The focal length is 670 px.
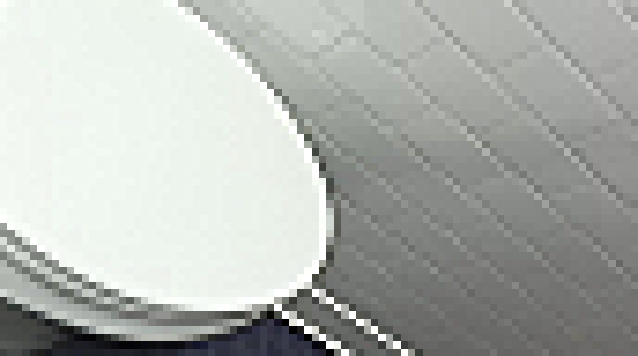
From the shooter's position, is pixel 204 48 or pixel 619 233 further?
pixel 619 233

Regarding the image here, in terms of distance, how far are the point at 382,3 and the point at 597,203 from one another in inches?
17.50

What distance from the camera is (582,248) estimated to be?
1061 millimetres

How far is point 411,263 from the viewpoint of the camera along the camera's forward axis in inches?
46.16

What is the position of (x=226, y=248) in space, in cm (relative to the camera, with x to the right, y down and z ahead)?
(-9.8, 7.3, 69.7)

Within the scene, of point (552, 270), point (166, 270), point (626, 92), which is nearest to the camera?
point (166, 270)

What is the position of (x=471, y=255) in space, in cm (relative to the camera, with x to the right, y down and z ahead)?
(24.3, 12.5, 112.6)

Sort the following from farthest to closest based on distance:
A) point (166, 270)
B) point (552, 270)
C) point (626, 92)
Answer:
point (552, 270) > point (626, 92) > point (166, 270)

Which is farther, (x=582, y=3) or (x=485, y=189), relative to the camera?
(x=485, y=189)

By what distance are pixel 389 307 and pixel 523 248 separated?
1.054 ft

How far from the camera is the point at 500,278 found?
1162 millimetres

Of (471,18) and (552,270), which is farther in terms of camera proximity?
(552,270)

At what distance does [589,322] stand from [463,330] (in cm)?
22.0

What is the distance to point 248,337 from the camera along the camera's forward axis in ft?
4.15

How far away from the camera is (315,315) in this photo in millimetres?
1359

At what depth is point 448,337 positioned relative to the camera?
1.35 m

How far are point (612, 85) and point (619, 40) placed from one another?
0.07 metres

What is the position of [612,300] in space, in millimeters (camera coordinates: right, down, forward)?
(472, 197, 1155)

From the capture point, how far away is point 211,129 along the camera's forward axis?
2.413 ft

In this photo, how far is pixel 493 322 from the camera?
1.28 metres

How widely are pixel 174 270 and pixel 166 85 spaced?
0.21 metres

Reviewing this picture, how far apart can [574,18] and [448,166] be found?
11.24 inches

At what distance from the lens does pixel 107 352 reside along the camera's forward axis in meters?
1.05
